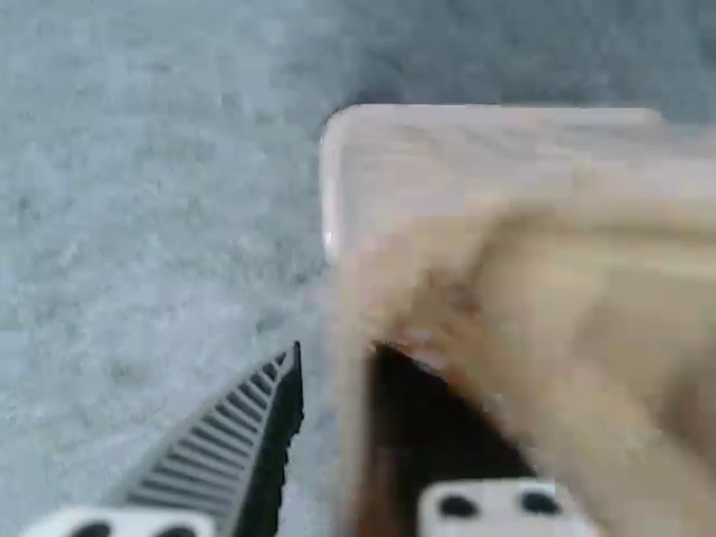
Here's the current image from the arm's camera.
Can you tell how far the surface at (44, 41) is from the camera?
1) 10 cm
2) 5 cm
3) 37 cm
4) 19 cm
4
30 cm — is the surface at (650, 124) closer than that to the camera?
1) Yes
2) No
1
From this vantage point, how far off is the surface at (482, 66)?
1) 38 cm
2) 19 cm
2
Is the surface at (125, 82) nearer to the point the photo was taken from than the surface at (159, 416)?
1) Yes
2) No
1
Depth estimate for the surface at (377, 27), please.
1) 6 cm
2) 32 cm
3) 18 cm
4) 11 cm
3
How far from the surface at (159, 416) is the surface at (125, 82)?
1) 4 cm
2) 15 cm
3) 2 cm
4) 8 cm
2
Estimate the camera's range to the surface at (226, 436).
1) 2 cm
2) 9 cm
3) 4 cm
2
